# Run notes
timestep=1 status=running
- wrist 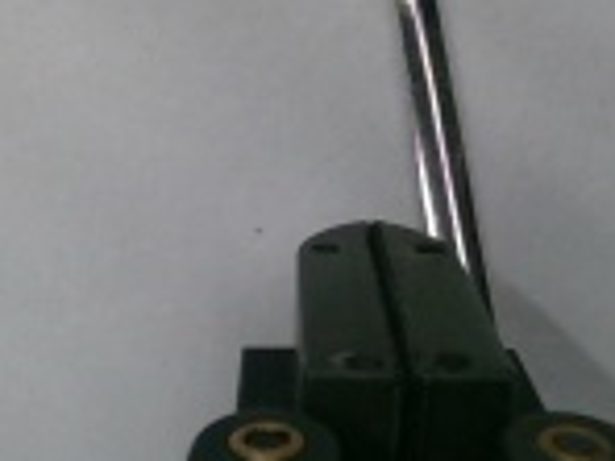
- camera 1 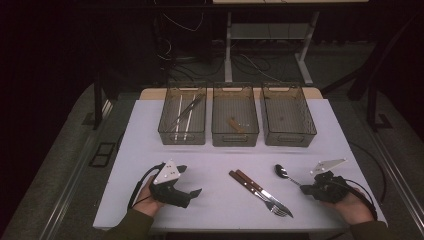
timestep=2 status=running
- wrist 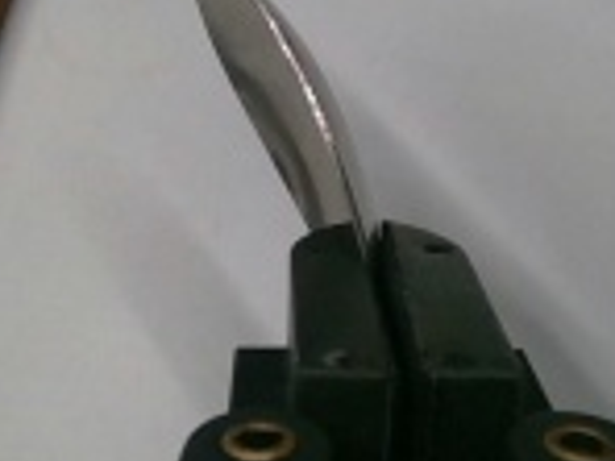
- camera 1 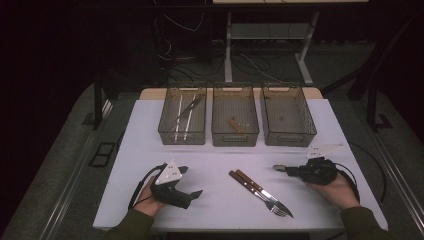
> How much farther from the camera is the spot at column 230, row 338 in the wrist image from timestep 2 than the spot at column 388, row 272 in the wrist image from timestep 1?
5.2cm
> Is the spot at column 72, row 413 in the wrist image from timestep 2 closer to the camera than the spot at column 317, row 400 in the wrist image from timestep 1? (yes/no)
No
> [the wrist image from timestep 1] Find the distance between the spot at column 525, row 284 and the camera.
10.6cm
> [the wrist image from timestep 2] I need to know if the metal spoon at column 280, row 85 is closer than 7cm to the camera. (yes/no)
No
